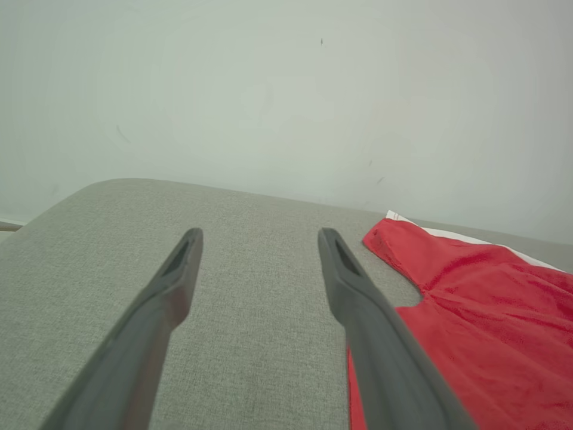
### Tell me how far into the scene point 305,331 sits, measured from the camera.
25.0 centimeters.

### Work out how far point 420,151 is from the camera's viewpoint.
61.0 centimeters.

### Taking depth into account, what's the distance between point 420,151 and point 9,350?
67.4 centimeters.

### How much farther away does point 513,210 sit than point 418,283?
35.7 centimeters.

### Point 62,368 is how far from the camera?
18.9 centimeters.

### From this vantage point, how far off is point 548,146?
60.5 centimeters.

